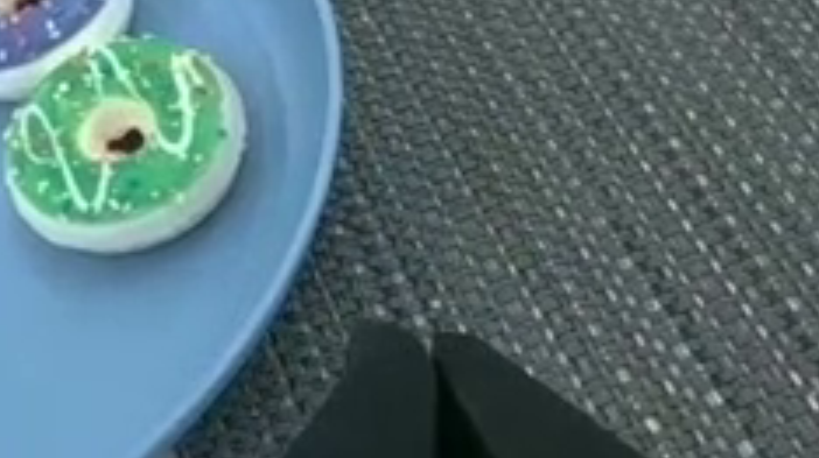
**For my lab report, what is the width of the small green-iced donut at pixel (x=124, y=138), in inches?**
I'd estimate 1.9 in.

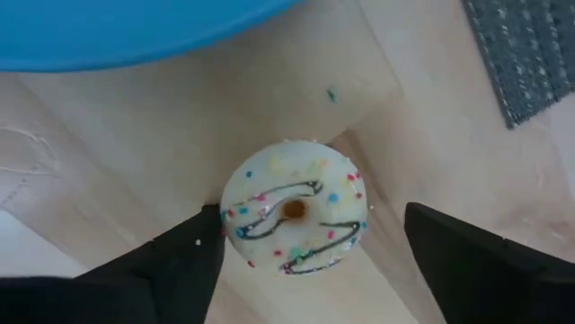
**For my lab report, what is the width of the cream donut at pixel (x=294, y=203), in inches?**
I'd estimate 1.9 in.

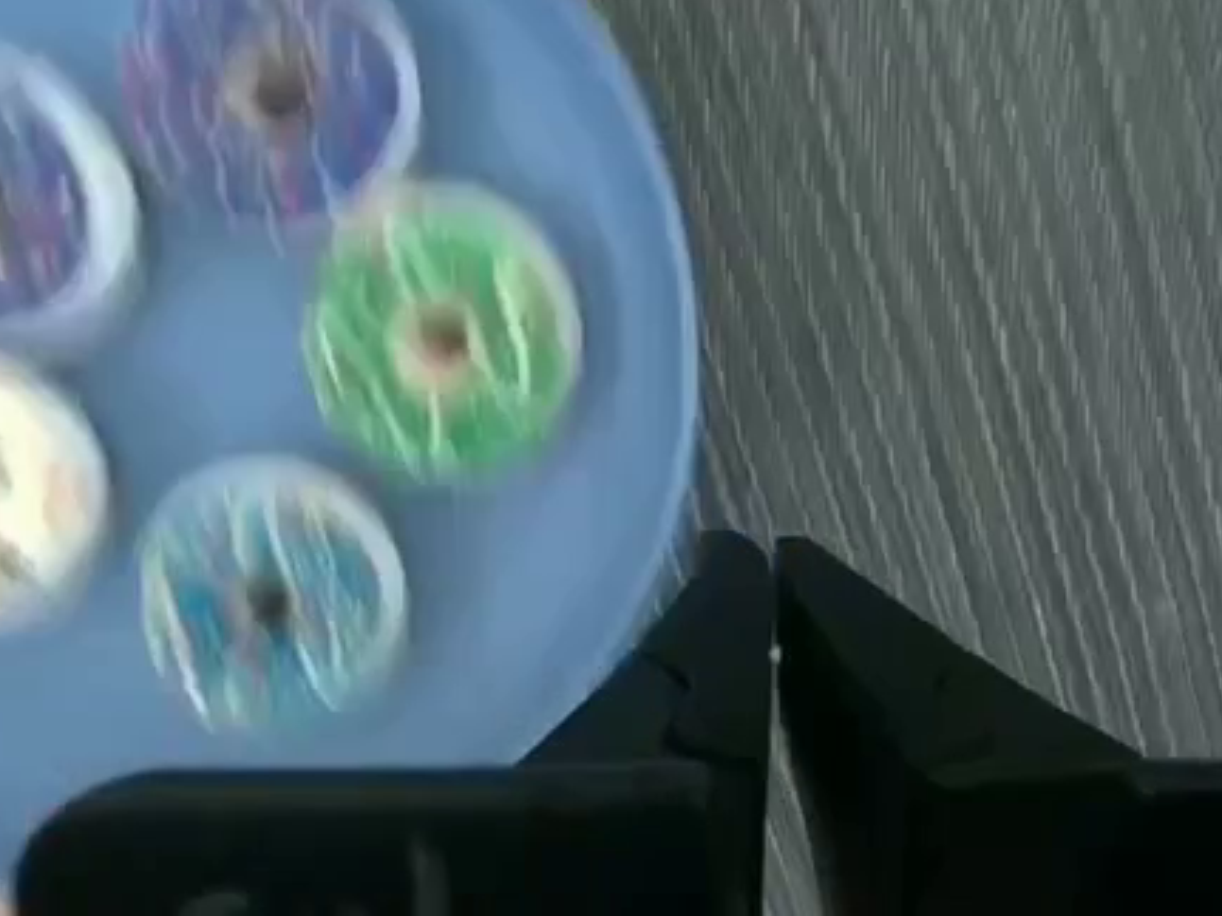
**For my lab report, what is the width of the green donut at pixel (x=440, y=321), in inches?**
I'd estimate 2.0 in.

